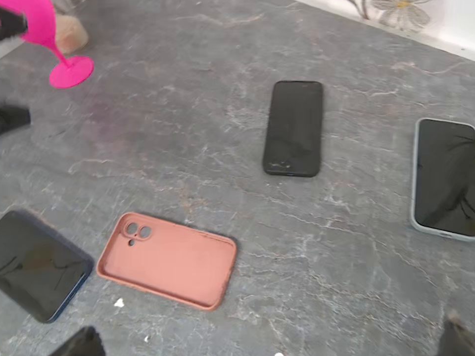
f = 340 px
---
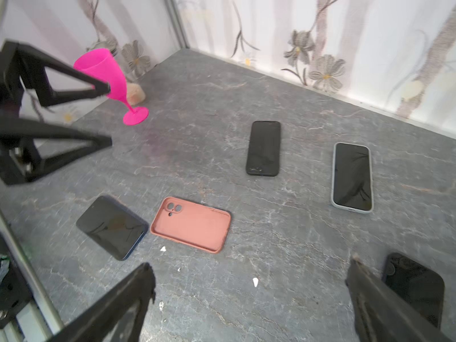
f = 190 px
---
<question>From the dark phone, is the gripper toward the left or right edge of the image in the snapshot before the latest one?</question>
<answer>Right</answer>
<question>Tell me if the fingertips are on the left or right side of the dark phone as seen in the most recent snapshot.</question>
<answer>Right</answer>
